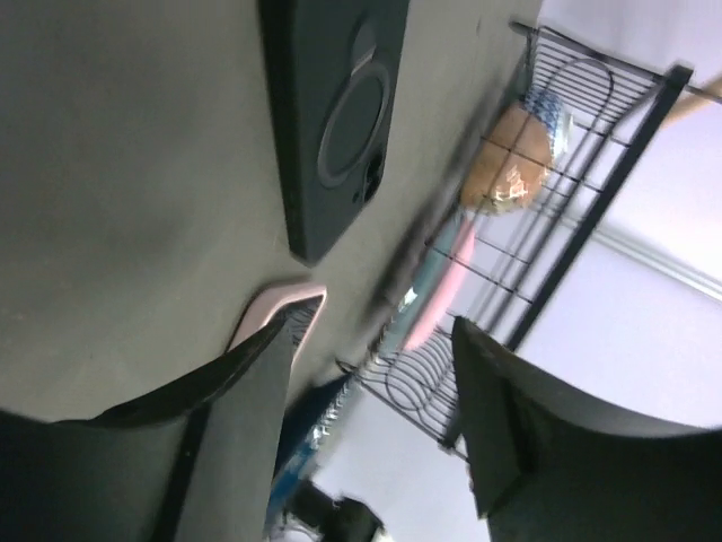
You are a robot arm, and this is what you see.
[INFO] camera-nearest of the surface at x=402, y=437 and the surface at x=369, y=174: surface at x=369, y=174
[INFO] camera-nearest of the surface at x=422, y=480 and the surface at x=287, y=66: surface at x=287, y=66
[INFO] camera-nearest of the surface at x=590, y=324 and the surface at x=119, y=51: surface at x=119, y=51
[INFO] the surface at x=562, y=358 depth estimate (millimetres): 1010
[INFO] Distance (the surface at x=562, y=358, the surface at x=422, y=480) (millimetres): 436
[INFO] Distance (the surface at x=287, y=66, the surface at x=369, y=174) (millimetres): 108
